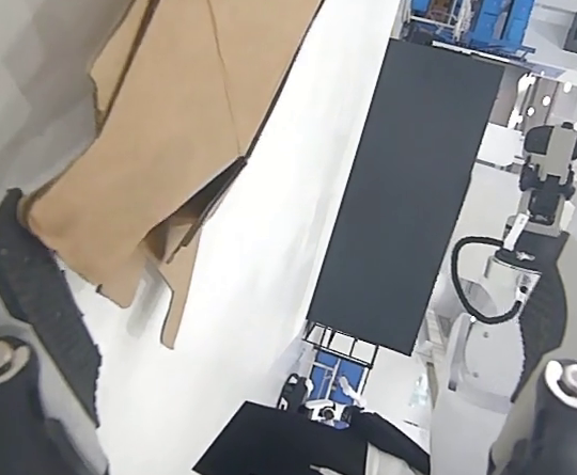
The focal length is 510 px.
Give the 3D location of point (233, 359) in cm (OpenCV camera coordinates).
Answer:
(-4.1, 9.2, 39.1)

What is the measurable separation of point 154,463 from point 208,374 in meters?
0.068

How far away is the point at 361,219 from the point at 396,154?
17.8 centimetres

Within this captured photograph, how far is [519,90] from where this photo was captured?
7.119m

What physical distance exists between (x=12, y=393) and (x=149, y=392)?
0.180m

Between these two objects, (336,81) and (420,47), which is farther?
(420,47)

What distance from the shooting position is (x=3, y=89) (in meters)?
0.108

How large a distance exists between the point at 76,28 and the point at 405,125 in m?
1.158

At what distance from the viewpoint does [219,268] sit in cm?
29.1

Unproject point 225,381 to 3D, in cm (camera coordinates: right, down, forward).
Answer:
(-4.7, 11.0, 39.4)

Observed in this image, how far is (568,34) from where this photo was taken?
6.215m

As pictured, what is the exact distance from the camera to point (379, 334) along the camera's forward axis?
1.277m

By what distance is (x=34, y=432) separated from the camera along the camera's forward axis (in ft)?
0.236

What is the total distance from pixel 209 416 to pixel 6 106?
307 mm

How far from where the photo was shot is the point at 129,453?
242 mm

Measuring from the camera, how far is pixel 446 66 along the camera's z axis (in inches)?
46.90

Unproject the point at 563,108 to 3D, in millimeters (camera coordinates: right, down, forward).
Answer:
(3970, -1859, 7152)

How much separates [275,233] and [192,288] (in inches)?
5.70

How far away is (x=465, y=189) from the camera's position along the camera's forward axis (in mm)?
1205
